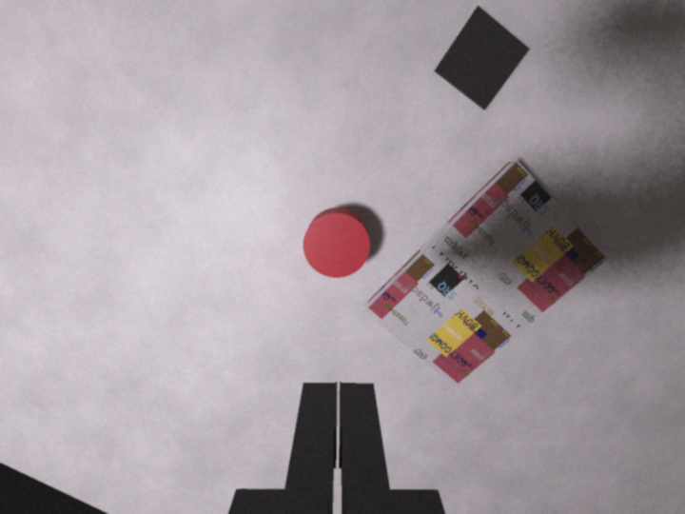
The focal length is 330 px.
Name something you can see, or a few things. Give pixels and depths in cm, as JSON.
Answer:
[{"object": "cap", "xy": [336, 243], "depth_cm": 27.3}, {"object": "tile", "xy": [481, 58], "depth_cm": 25.7}, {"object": "book", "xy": [485, 275], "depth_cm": 29.7}]

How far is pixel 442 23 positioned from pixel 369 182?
13.0 cm

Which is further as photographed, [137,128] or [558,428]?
[558,428]

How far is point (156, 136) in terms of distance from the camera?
11.04 inches

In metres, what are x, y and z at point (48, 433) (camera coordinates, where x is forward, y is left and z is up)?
(0.373, 0.330, -0.198)

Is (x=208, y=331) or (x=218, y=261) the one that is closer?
(x=218, y=261)

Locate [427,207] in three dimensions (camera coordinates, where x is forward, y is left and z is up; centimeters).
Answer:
(29.5, -7.5, 4.4)

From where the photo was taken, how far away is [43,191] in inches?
11.62

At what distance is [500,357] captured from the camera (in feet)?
1.11

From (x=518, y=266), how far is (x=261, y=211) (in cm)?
23.3

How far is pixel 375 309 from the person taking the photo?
308 mm

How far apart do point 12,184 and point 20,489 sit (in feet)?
6.83

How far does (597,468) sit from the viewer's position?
37.8 centimetres

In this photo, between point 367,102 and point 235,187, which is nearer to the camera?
point 367,102

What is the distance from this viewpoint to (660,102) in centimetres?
26.8

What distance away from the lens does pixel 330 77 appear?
266 mm

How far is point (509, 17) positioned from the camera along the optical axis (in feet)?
0.83

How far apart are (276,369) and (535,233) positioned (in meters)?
0.28
